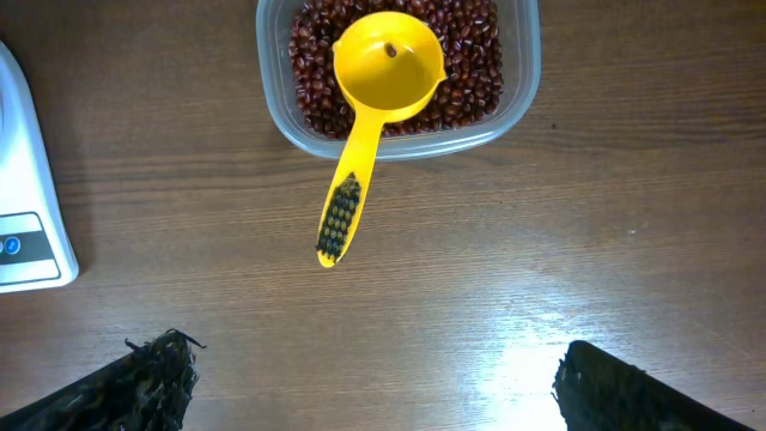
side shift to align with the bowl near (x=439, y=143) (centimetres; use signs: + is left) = -3.5
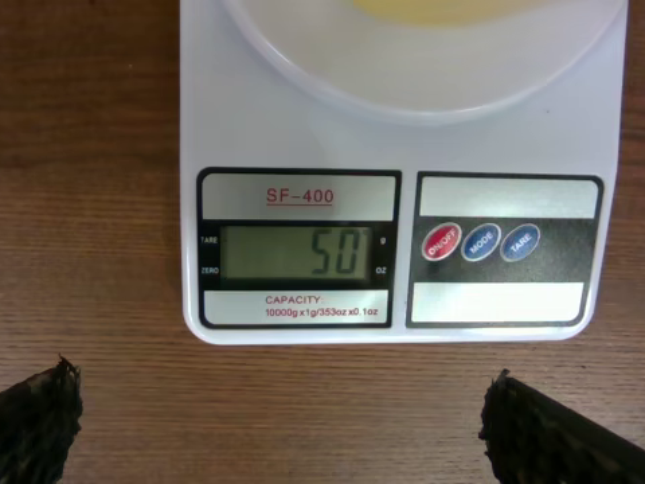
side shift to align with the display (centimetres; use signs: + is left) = 0.7
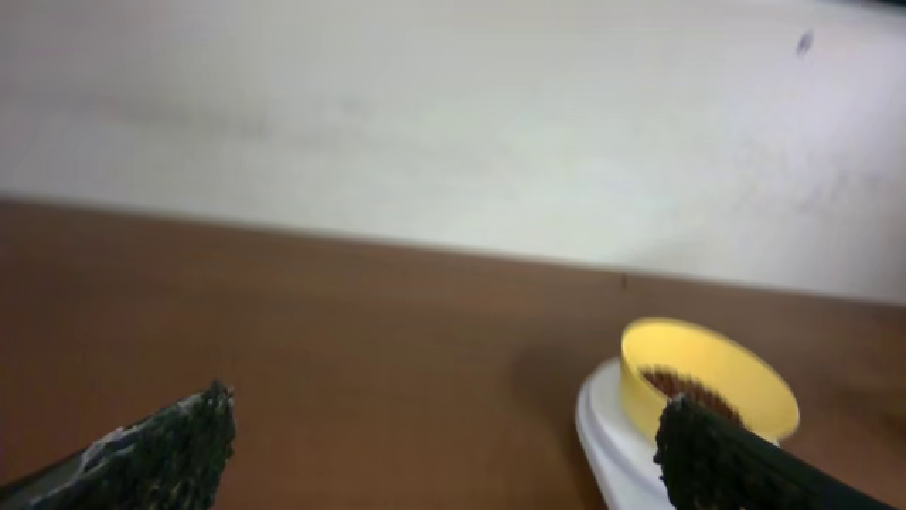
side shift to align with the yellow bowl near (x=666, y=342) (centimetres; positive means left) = -17.8
